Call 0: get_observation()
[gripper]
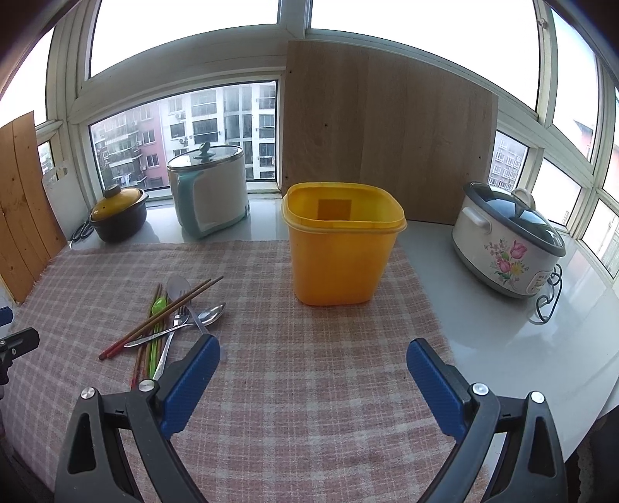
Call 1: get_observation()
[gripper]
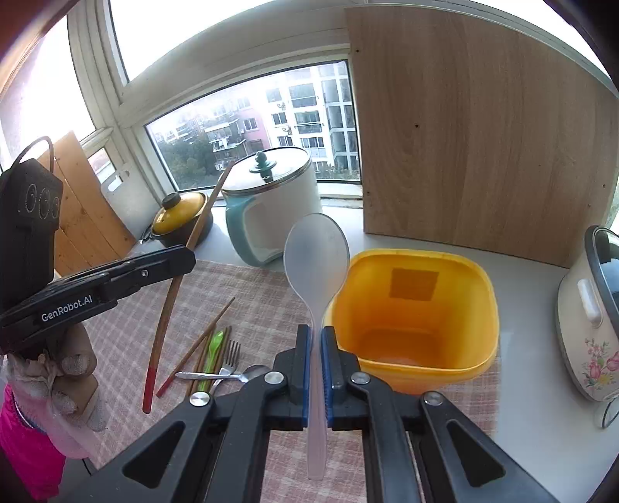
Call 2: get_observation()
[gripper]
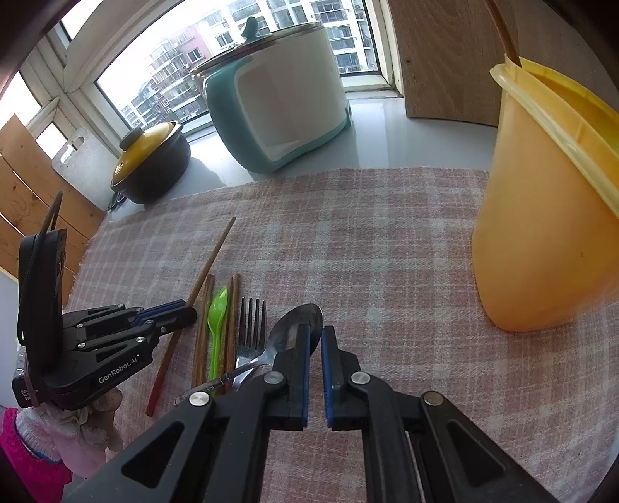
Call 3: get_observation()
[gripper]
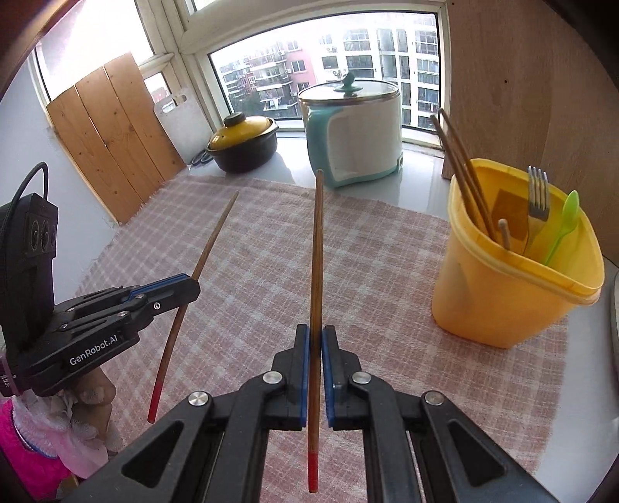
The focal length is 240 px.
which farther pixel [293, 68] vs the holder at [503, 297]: pixel [293, 68]
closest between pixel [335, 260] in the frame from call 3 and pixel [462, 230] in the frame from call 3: pixel [462, 230] in the frame from call 3
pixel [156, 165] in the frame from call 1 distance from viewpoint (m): 0.611
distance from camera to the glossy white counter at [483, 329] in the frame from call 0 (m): 0.312
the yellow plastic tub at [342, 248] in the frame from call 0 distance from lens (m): 0.258
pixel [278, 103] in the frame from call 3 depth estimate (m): 0.552
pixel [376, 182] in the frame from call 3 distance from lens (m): 0.374
